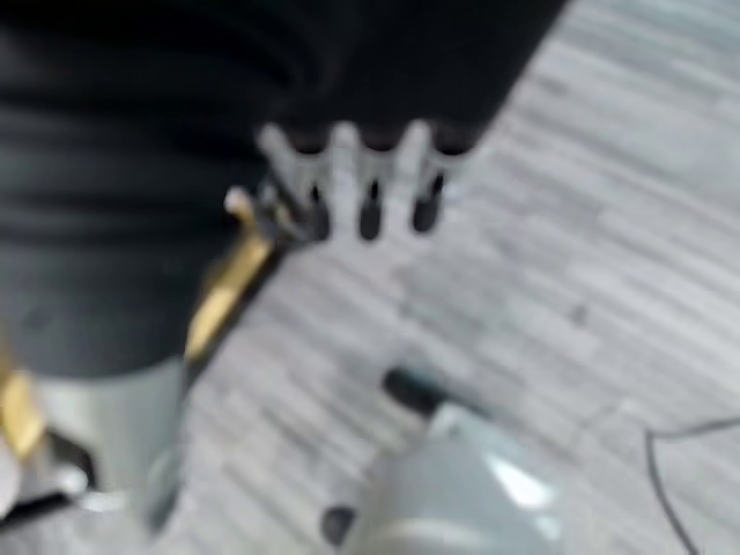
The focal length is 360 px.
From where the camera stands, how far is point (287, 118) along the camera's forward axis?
0.270 feet

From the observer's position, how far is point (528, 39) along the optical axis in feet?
0.26

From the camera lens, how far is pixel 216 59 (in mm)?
52

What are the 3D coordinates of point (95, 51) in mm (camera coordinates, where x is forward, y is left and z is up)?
(47, 33, 31)

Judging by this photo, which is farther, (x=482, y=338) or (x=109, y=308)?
(x=482, y=338)

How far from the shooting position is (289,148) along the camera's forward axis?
4.32 inches

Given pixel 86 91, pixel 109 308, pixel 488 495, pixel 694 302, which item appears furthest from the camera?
pixel 694 302

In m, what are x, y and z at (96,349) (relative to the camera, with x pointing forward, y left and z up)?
(0.084, 0.059, -0.012)

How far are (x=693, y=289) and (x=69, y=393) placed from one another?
733mm

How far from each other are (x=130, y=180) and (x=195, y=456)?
75.4 cm

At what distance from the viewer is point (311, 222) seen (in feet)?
0.46

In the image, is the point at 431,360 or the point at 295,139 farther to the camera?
the point at 431,360

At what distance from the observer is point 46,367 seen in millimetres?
86

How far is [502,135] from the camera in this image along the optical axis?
657 millimetres

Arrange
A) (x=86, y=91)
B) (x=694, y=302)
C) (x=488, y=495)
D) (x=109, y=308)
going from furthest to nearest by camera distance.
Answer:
(x=694, y=302) → (x=488, y=495) → (x=109, y=308) → (x=86, y=91)

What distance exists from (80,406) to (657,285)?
70.6 cm

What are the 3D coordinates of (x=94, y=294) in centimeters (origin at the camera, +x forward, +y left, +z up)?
(7.4, 5.2, 0.0)

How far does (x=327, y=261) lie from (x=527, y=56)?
602 millimetres

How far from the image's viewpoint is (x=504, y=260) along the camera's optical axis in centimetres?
61.5

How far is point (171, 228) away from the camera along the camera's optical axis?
0.231ft

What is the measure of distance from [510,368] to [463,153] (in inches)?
21.26

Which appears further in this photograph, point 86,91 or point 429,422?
point 429,422
